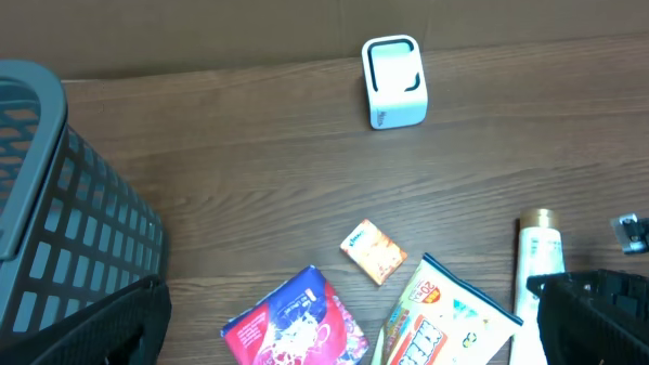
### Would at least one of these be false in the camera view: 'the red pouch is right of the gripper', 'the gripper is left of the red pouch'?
yes

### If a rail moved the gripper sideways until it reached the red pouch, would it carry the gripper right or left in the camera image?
left

